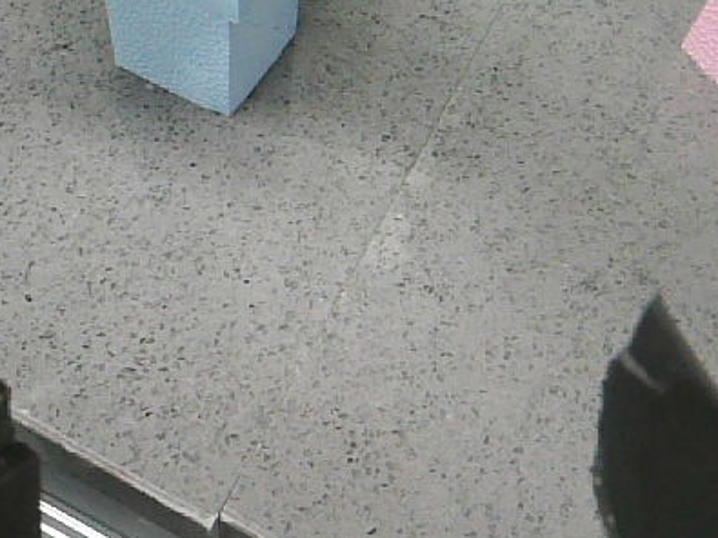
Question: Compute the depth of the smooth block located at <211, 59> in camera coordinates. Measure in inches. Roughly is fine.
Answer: 14

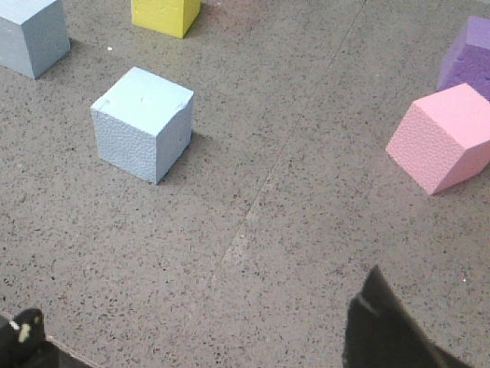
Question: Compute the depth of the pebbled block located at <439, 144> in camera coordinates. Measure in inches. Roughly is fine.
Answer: 15

